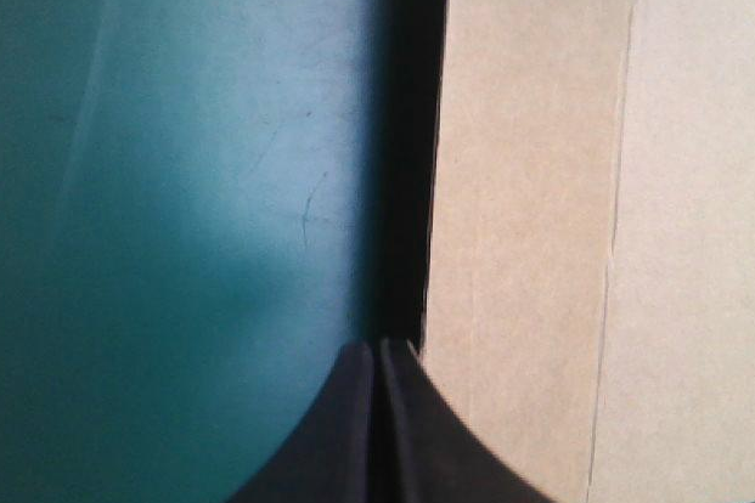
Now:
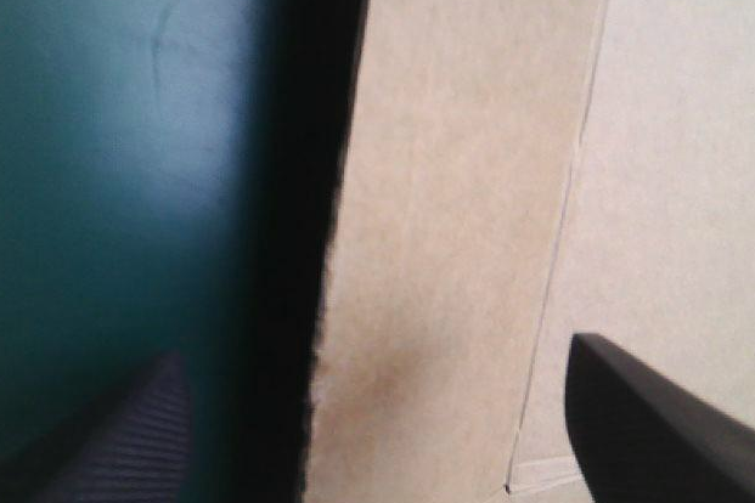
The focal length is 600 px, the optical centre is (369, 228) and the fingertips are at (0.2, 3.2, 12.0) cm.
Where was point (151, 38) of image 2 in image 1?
[301, 217]
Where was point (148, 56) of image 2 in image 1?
[300, 228]
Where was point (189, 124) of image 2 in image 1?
[326, 267]
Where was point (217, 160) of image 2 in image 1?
[344, 289]
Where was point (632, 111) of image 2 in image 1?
[656, 222]
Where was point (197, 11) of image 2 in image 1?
[327, 195]
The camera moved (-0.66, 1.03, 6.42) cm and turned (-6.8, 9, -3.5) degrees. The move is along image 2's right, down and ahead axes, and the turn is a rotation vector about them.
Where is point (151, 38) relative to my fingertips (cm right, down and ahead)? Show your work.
In image 1: (301, 217)
Lens distortion: small
Corrected for the turn = (301, 217) rotated by (6.8, -9, 3.5) degrees = (205, 136)
Shift in y = 136 - 38 = 98 px
Pixels from centre = 136 - 228 = -92 px
Depth = (focal length * move down - pixels from centre * move ahead) / shift = (600 * 1.03 - (-92) * 6.42) / 98 = (618 - (-590.64)) / 98 = 1208.64 / 98 = 12.3 cm
Right of the camera = (x - centre x) * depth / focal length = (151 - 369) * 12.3 / 600 = -4.5 cm
Down from the camera = (y - centre y) * depth / focal length = (38 - 228) * 12.3 / 600 = -3.9 cm
Offset = (right, down, depth) - fingertips = (-4.5, -3.9, 12.3) - (0.2, 3.2, 12.0) = (-4.7, -7.1, 0.3) cm
Would closing now pinch that exact spot? no
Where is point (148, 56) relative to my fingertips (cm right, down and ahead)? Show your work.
In image 1: (300, 228)
Lens distortion: small
Corrected for the turn = (300, 228) rotated by (6.8, -9, 3.5) degrees = (203, 148)
Shift in y = 148 - 56 = 92 px
Pixels from centre = 148 - 228 = -80 px
Depth = (focal length * move down - pixels from centre * move ahead) / shift = (600 * 1.03 - (-80) * 6.42) / 92 = (618 - (-513.6)) / 92 = 1131.6 / 92 = 12.3 cm
Right of the camera = (x - centre x) * depth / focal length = (148 - 369) * 12.3 / 600 = -4.5 cm
Down from the camera = (y - centre y) * depth / focal length = (56 - 228) * 12.3 / 600 = -3.5 cm
Offset = (right, down, depth) - fingertips = (-4.5, -3.5, 12.3) - (0.2, 3.2, 12.0) = (-4.7, -6.7, 0.3) cm
Would closing now pinch that exact spot? no
